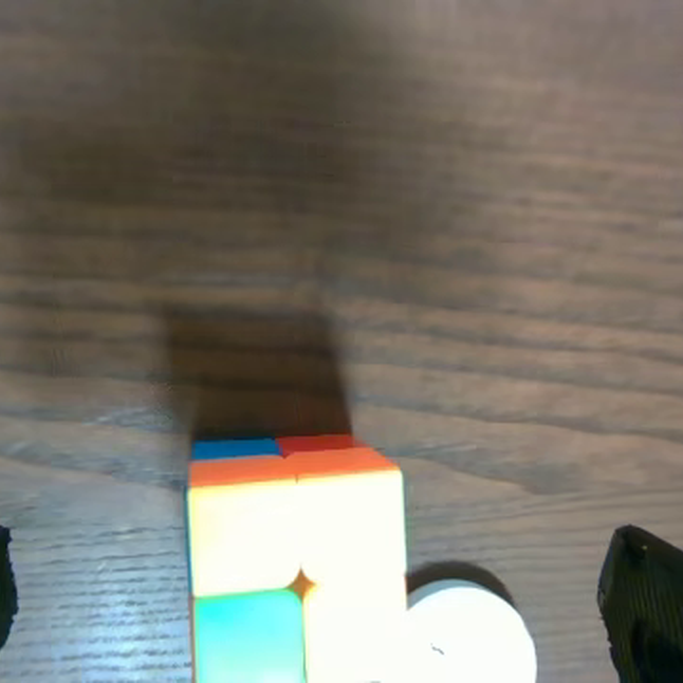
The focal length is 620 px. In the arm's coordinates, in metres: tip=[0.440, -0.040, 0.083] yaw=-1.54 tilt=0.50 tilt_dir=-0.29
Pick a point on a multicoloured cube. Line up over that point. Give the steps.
Multicoloured cube: pixel (296, 499)
Going straight down, the gripper lands at: (263, 497)
Offset right in the image ≈ 0.008 m
Offset up in the image ≈ -0.001 m
Image right, in the arm's axes = (cos(yaw), sin(yaw)) = (cos(-1.54), sin(-1.54)) = (0.031, -1.000)
Image up, in the arm's axes = (-sin(yaw), cos(yaw)) = (1.000, 0.031)
Move = offset right · image right + offset up · image up = 0.008 · (0.031, -1.000) + (-0.001) · (1.000, 0.031) = (-0.001, -0.008) m
Goal = tip + move = (0.440, -0.040) + (-0.001, -0.008) = (0.439, -0.048) m
Length of the move = √((-0.001)² + (-0.008)²) = 0.008 m
Already lined up (within 0.02 m)? 0.008 < 0.02, so yes
